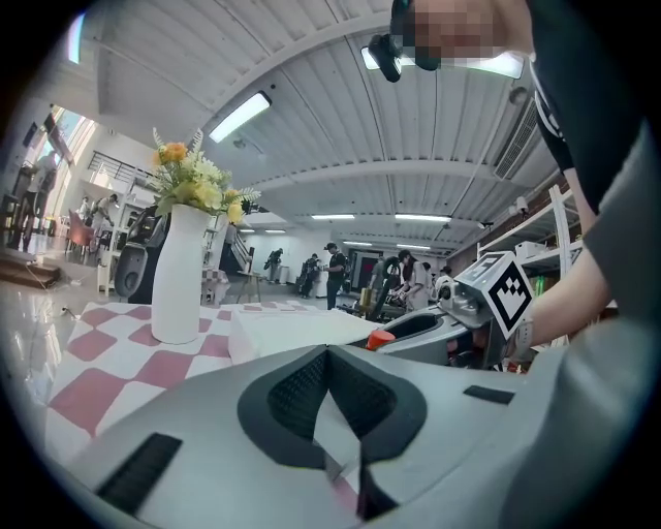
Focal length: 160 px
Give me the range from the camera to the spot at pixel (431, 199). I need it in feet. -> 9.7 feet
Order the spot at pixel (423, 145) and the spot at pixel (311, 162) by distance to the camera: which is closest? -> the spot at pixel (423, 145)
Estimate the distance that separates the spot at pixel (314, 246) and the spot at pixel (423, 145). I need it in feet. -> 11.9 feet
Would you say the spot at pixel (286, 168) lies more than 5 feet from where the camera is? Return a boolean. -> true
depth of the spot at pixel (358, 185) relative to the spot at pixel (197, 247), how much more
I need it in feet. -> 9.3 feet
Where along the depth axis is the spot at pixel (314, 246), counting from the camera? I need it in feet. -> 15.1 feet
